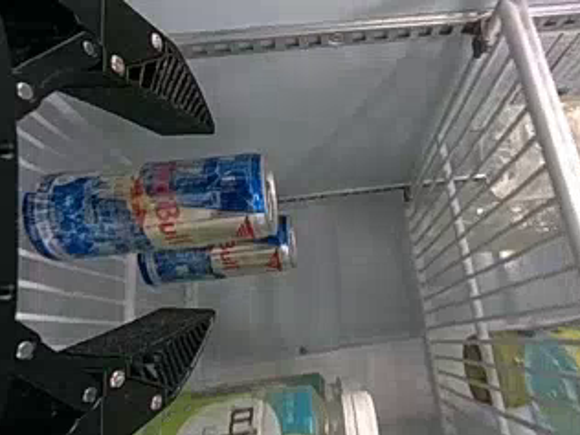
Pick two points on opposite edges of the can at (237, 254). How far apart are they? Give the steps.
True size ≈ 13.4 cm
Edge pixels: (146, 280), (295, 239)
Size in the image = sqrt((295 - 146)^2 + (280 - 239)^2) = 155 px
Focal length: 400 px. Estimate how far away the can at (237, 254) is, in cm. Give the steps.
Distance = focal length * true size / size in the image = 400 * 13.4 / 155 = 34.6 cm
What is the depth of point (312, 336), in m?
0.501
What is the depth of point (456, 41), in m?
0.266
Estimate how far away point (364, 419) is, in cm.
21.2
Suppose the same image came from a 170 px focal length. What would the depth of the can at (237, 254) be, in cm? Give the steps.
Distance = focal length * true size / size in the image = 170 * 13.4 / 155 = 14.7 cm
